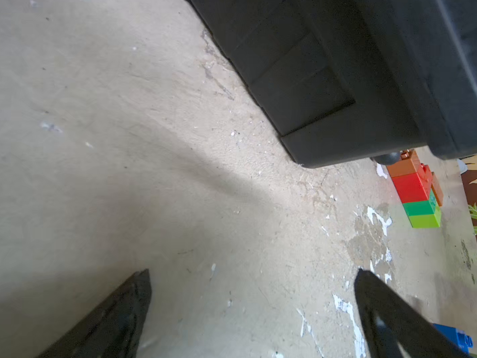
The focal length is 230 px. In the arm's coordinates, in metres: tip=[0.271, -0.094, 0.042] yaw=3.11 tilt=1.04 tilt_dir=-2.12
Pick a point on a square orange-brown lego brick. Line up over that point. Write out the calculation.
Square orange-brown lego brick: at (408, 165)
Spot straight below the gripper: (214, 278)
Error right in the picture ~ 0.260 m
Error up in the picture ~ 0.108 m
Picture right, in the arm's axes = (cos(yaw), sin(yaw)) = (cos(3.11), sin(3.11)) = (-1.000, 0.032)
Picture up, in the arm's axes = (-sin(yaw), cos(yaw)) = (-0.032, -1.000)
Move = error right * picture right + error up * picture up = 0.260 * (-1.000, 0.032) + 0.108 * (-0.032, -1.000) = (-0.263, -0.100) m
Goal = tip + move = (0.271, -0.094) + (-0.263, -0.100) = (0.008, -0.194) m
Length of the move = sqrt((-0.263)**2 + (-0.100)**2) = 0.281 m
Lined up before moving (within 0.02 m)? 0.281 >= 0.02, so no
